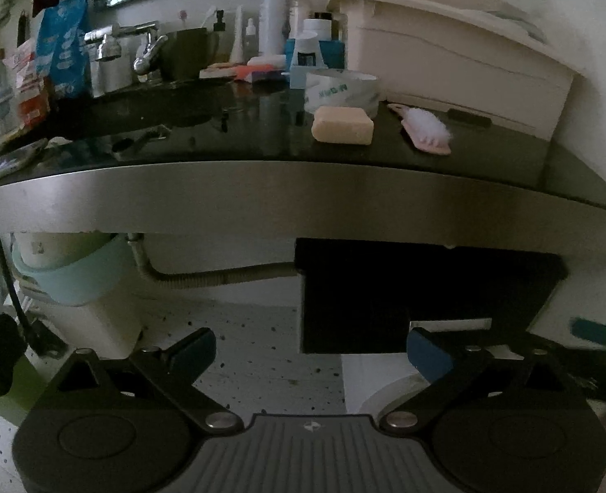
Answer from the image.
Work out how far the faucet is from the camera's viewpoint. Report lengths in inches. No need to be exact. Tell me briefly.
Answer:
Somewhere near 19 in.
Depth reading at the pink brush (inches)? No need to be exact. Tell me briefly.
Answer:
9 in from the camera.
